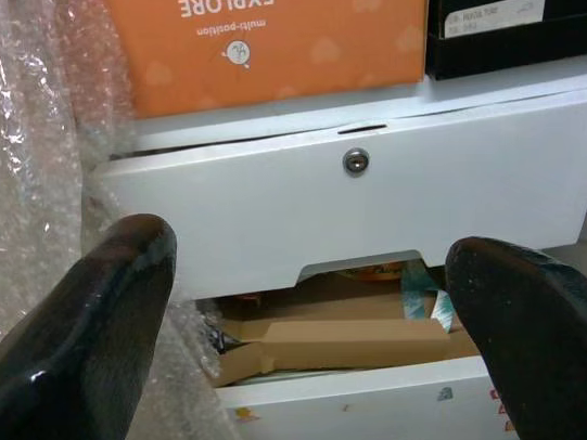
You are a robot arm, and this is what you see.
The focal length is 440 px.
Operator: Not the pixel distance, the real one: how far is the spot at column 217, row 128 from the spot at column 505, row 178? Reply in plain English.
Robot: Looks like 234 millimeters.
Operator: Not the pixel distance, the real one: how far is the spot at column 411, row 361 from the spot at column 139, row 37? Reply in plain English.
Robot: Looks like 417 millimeters.
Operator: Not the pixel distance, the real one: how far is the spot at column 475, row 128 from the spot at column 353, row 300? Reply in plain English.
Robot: Looks like 262 millimeters.
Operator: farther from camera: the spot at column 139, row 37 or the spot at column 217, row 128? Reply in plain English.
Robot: The spot at column 217, row 128 lies farther out.
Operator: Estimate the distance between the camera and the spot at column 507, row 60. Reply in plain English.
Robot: Around 311 millimeters.
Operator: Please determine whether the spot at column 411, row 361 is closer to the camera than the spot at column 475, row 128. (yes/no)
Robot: No
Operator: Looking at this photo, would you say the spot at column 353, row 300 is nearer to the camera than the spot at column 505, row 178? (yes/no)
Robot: No
